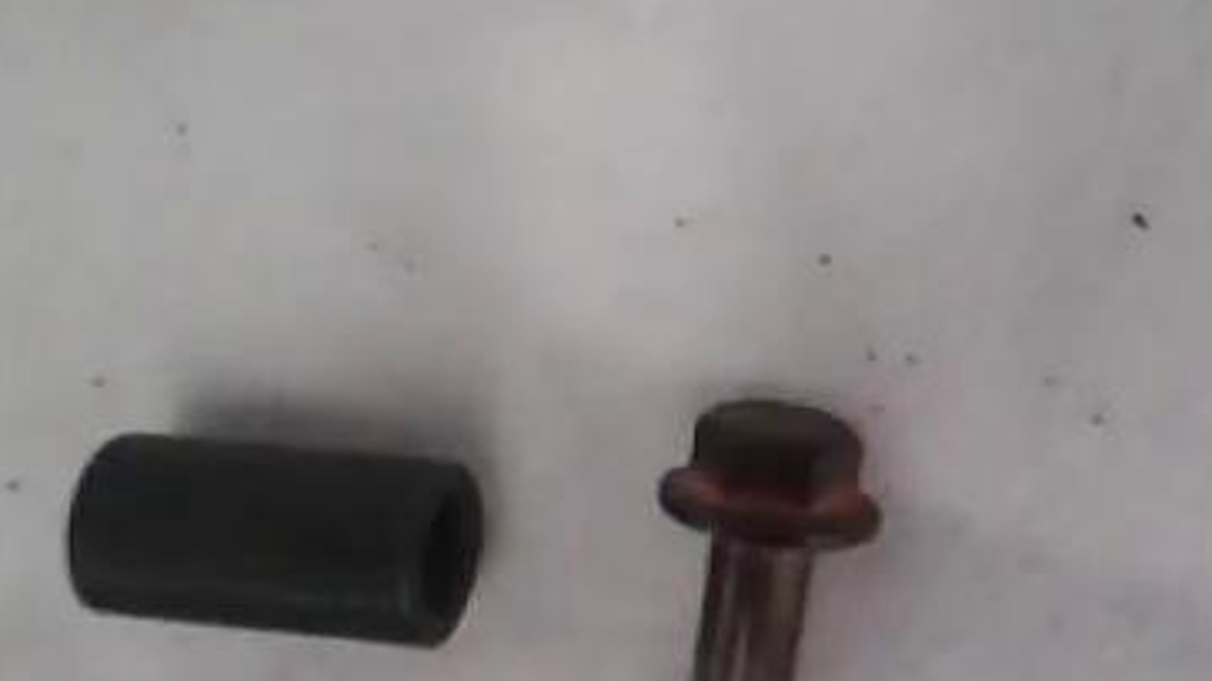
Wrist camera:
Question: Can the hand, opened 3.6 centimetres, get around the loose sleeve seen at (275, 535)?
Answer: yes

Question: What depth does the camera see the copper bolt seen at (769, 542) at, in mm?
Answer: 152

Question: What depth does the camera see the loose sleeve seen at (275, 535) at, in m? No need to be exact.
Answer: 0.15

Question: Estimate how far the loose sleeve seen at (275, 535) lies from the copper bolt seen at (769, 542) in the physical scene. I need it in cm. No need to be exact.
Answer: 5

